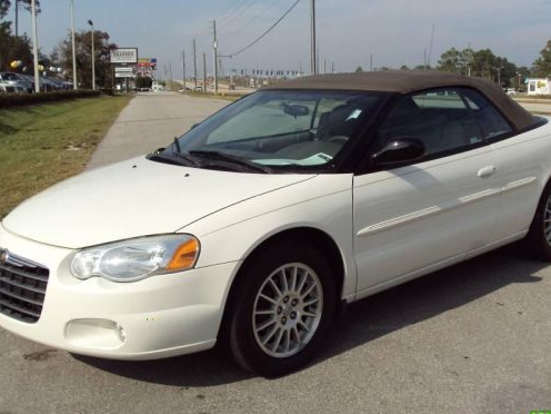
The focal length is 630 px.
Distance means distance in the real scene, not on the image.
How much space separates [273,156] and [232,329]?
4.05ft

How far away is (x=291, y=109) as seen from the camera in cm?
449

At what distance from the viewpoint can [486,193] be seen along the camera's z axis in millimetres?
4301

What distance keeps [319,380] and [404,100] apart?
1.89 meters

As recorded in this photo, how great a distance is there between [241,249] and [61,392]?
117 cm

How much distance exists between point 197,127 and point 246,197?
1780 millimetres

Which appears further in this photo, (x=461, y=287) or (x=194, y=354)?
(x=461, y=287)

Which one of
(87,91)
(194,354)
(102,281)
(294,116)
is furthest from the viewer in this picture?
(87,91)

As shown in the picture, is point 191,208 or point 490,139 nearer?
point 191,208

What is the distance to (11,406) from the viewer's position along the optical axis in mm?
3041

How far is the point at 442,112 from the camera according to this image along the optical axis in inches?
171

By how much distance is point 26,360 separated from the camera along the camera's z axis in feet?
11.6

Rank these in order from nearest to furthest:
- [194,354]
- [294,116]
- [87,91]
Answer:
[194,354] → [294,116] → [87,91]

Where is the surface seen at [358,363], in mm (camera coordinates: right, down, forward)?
(452, 852, 3425)

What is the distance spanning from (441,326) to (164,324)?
1.82 m

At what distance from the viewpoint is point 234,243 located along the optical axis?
3.05 metres

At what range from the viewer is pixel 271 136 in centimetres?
447

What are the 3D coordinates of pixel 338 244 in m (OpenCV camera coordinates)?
(0.35, 0.21, 3.47)

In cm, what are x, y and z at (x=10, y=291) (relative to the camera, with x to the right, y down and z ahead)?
(-134, 42, 319)

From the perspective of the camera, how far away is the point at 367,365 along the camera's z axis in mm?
3395

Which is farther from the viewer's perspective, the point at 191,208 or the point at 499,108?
the point at 499,108

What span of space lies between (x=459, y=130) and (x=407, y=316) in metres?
1.36

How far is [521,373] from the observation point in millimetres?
3282
